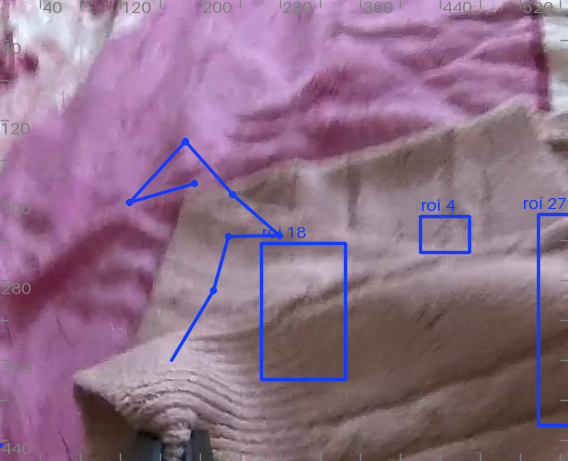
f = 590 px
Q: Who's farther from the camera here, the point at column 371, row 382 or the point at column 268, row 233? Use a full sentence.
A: Of the pair the point at column 371, row 382 and the point at column 268, row 233, the one farther out is the point at column 268, row 233.
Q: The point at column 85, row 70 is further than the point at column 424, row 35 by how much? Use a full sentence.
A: Depth-wise, the point at column 85, row 70 exceeds the point at column 424, row 35 by 0.180 m.
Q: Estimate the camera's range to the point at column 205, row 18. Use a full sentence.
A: Measured from the camera, the point at column 205, row 18 is 0.558 m away.
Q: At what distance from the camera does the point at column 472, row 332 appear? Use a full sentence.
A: From where the picture was taken, the point at column 472, row 332 is about 0.155 m away.
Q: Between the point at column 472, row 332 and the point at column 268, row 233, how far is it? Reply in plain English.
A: Straight-line distance, the point at column 268, row 233 to the point at column 472, row 332: 0.148 m.
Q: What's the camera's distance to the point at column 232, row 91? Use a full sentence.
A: The depth of the point at column 232, row 91 is 0.421 m.
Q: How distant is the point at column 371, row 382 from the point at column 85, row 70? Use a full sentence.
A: Taking depth into account, the point at column 85, row 70 and the point at column 371, row 382 are 0.526 m apart.
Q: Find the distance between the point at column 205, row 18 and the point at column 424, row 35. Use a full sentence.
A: Taking depth into account, the point at column 205, row 18 and the point at column 424, row 35 are 0.241 m apart.
